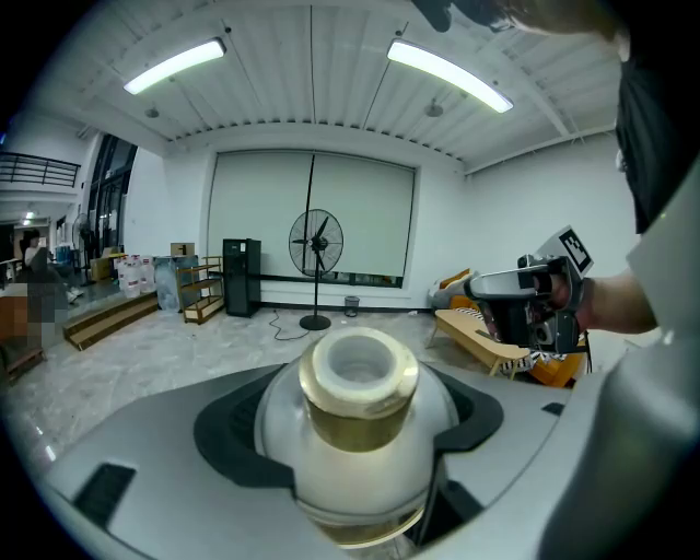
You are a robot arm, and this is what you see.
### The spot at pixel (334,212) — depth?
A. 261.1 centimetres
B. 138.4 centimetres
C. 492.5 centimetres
A. 261.1 centimetres

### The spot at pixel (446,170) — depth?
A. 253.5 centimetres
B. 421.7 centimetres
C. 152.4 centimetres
A. 253.5 centimetres

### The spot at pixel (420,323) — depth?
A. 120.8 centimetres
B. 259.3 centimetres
B. 259.3 centimetres

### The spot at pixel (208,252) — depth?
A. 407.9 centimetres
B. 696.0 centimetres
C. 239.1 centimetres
C. 239.1 centimetres

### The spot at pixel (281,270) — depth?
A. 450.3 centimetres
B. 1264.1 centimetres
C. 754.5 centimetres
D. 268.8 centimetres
D. 268.8 centimetres

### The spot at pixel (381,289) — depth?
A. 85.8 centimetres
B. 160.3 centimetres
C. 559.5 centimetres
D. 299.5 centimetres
D. 299.5 centimetres

